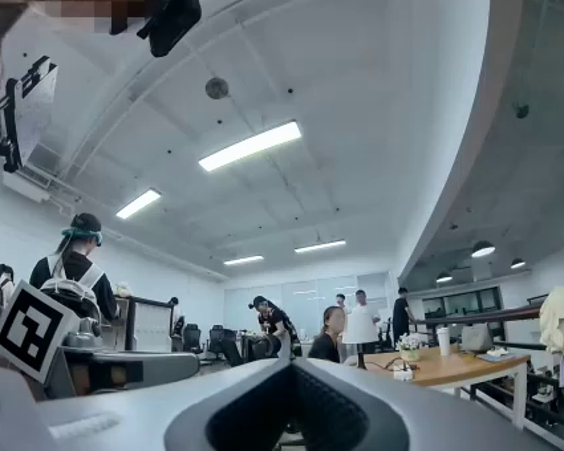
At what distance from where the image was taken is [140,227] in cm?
453.0

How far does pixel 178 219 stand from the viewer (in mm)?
4905

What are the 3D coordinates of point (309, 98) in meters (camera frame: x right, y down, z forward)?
(0.346, -1.686, 2.484)

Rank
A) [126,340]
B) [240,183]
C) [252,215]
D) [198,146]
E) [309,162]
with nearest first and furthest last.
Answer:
[126,340] < [198,146] < [309,162] < [240,183] < [252,215]

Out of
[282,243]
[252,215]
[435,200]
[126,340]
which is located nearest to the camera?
[126,340]

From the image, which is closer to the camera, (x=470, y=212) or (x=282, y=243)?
(x=470, y=212)

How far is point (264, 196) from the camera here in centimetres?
433.6

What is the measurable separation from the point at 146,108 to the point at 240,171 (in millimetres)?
1832

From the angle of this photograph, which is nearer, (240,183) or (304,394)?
(304,394)

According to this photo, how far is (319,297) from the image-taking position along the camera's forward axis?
16.074 ft

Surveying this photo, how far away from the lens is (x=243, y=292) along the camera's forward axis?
586.4 centimetres

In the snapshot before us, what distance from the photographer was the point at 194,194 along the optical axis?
4109 mm

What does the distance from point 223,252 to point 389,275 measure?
5.001 m

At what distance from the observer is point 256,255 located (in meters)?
5.373

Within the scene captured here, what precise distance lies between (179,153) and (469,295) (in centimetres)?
863.1

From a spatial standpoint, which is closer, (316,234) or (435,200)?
(435,200)

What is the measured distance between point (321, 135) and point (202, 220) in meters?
3.533

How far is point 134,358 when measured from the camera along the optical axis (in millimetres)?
122

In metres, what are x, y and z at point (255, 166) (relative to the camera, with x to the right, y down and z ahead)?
(-0.474, -1.062, 3.584)

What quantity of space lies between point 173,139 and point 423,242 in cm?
414.4

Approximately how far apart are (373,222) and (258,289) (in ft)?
12.482

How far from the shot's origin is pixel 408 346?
1005 mm

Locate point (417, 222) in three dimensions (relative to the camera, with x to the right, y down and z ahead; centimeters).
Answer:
(198.0, -10.6, 260.5)
